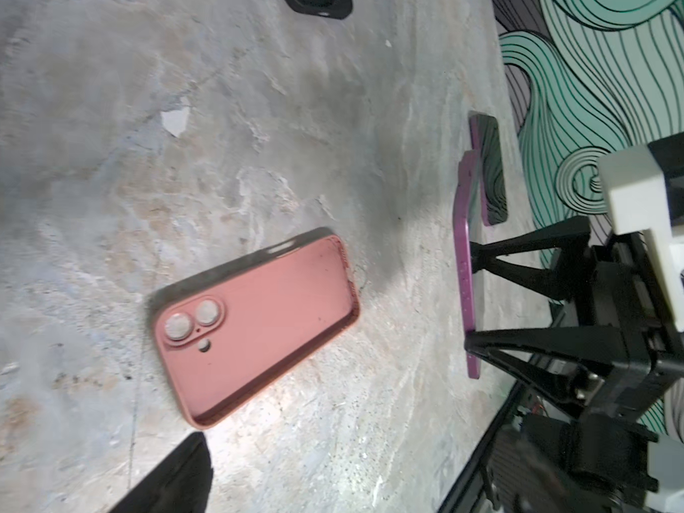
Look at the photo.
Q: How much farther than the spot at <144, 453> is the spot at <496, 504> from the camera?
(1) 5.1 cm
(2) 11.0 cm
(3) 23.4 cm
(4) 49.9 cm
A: 3
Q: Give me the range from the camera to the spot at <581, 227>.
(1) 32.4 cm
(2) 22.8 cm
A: 2
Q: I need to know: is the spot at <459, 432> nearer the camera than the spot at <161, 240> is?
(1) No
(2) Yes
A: 1
